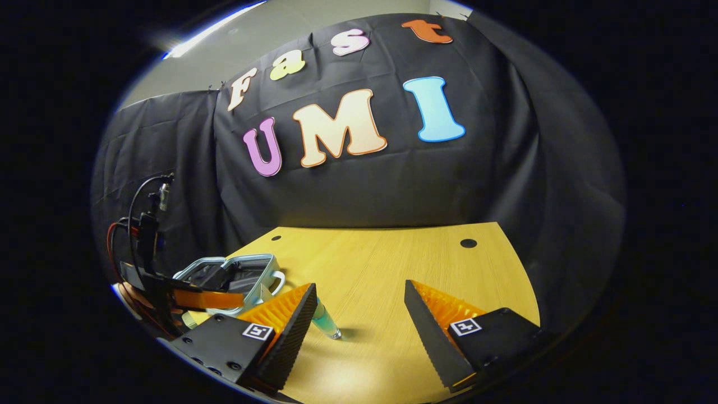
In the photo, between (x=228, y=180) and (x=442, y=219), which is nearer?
(x=442, y=219)

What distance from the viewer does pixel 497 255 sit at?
38.8 cm

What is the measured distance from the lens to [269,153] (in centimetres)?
77.7

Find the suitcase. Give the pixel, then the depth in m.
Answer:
[235,278], 0.504 m

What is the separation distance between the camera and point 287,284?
483 millimetres

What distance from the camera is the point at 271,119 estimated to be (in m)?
0.685

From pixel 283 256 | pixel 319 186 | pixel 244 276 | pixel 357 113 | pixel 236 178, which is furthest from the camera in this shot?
pixel 236 178

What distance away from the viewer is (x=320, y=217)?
0.826 meters

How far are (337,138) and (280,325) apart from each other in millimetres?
694

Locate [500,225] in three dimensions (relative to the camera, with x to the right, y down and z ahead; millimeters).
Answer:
(564, 73, 549)

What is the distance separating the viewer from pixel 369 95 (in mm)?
552

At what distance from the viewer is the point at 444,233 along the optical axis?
587 mm

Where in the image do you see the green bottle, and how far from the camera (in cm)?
[325, 322], 24.3 cm

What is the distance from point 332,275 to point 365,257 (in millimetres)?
129

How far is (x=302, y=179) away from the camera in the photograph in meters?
0.775

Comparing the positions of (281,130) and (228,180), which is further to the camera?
(228,180)

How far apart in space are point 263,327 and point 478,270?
0.485 m

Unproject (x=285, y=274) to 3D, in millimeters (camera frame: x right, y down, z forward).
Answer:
(-246, 250, 540)

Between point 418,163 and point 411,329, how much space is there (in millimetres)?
561
